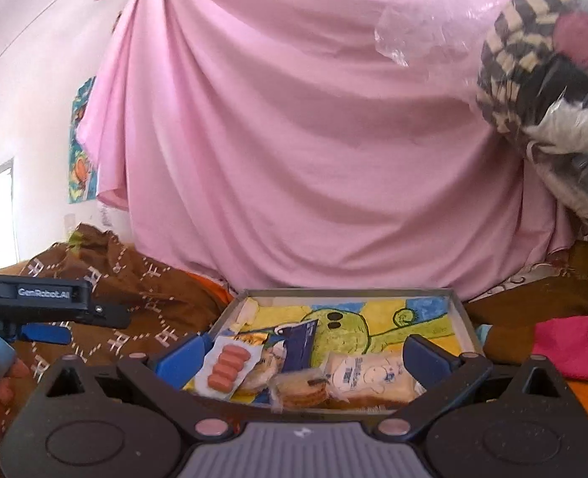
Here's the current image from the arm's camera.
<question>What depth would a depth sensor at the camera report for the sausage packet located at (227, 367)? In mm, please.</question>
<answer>330 mm</answer>
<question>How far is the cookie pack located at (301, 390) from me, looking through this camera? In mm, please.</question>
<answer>269 mm</answer>
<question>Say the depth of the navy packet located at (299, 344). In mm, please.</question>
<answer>395 mm</answer>
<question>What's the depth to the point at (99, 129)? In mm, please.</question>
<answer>584 mm</answer>
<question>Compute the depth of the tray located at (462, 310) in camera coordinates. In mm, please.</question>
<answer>378 mm</answer>
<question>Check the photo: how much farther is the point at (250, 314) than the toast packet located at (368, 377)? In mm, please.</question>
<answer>203 mm</answer>
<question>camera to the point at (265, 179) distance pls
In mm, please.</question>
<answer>543 mm</answer>
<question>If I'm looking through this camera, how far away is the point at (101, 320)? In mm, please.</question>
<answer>189 mm</answer>
